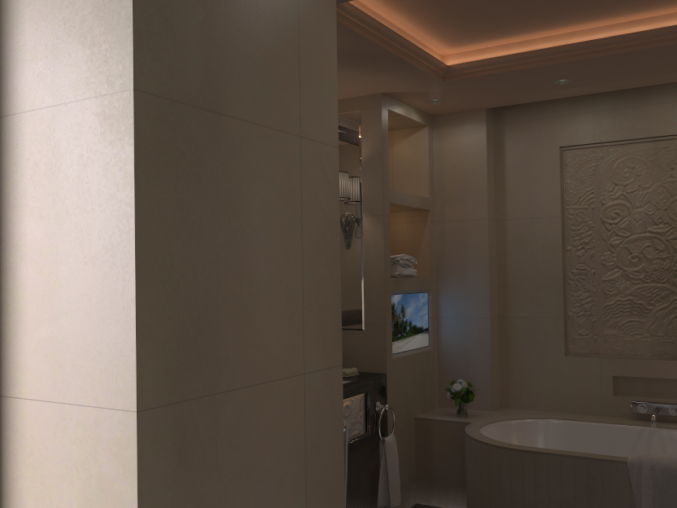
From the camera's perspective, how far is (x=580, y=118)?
4559 mm

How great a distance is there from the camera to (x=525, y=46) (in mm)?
3822

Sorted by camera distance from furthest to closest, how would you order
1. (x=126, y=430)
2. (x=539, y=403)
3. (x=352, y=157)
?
1. (x=539, y=403)
2. (x=352, y=157)
3. (x=126, y=430)

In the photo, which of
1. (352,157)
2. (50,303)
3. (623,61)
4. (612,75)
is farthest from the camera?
(352,157)

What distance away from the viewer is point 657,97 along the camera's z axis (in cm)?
434

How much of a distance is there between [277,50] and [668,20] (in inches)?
96.3

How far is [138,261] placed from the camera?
55.8 inches

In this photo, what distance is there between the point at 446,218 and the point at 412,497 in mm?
1801

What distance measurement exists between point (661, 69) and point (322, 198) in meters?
2.70

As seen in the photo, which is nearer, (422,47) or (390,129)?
(422,47)

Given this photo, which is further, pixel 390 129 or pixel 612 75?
pixel 390 129

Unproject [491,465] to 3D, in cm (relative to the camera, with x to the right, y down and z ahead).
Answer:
(80, 110, 378)

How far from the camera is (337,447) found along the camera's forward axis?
2051 mm

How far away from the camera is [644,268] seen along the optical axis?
172 inches

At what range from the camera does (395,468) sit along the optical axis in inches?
158

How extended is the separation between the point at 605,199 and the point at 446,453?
1.84m

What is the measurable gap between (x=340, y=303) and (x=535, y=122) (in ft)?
10.1

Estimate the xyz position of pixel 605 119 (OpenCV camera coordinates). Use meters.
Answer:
(1.65, -0.83, 4.48)

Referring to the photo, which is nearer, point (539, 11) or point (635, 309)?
point (539, 11)

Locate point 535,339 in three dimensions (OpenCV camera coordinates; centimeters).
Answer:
(127, 55, 467)

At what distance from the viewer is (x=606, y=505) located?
3434 millimetres

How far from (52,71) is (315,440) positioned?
113 cm

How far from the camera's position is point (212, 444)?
1.59 m
